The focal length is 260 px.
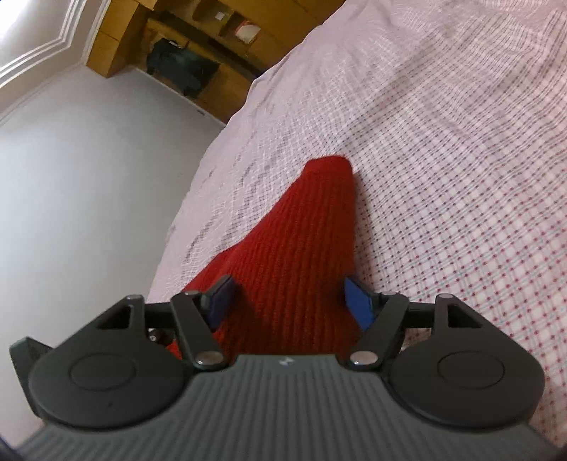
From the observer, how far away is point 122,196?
193.8cm

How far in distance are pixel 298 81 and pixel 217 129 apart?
290.1 centimetres

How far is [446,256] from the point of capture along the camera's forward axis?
130mm

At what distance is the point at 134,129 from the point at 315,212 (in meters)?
2.855

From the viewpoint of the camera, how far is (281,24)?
6.317 feet

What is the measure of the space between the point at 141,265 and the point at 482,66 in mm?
2169

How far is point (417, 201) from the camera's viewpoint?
0.168 metres

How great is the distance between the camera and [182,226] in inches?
32.92

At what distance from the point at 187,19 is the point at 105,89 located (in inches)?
49.57

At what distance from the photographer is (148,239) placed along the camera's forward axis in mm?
1956

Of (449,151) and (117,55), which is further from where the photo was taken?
(117,55)

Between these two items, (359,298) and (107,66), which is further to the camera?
(107,66)

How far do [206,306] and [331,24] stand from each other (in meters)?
1.010

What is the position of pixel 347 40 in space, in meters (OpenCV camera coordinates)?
(0.126, -0.386, 0.458)

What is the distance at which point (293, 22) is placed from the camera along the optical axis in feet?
6.225

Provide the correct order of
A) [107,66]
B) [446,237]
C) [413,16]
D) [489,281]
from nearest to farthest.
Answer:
[489,281] → [446,237] → [413,16] → [107,66]

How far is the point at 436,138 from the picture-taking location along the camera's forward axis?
17.6 cm

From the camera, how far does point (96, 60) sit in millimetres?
2086

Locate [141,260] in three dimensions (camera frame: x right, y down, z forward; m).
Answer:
(-1.148, 0.307, 1.838)

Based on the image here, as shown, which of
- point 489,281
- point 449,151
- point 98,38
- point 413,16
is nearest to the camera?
point 489,281

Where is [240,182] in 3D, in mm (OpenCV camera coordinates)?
(-100, -81, 542)

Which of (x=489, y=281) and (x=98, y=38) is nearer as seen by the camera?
(x=489, y=281)

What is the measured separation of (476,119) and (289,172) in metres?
0.253
